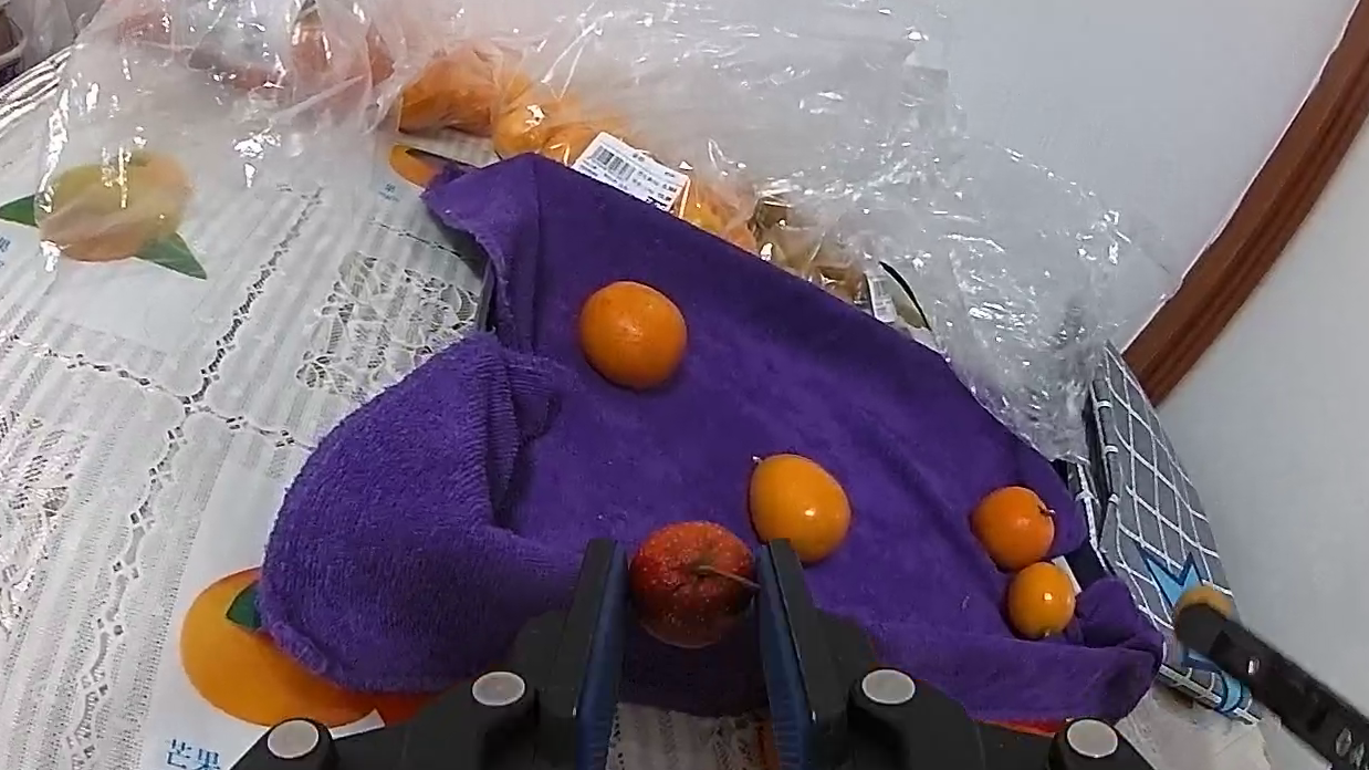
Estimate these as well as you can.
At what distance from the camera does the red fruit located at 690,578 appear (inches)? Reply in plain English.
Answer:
Approximately 4.4 in.
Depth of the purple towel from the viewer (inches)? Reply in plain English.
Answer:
Looks like 5.0 in.
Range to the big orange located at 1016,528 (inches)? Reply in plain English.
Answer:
Depth: 11.6 in.
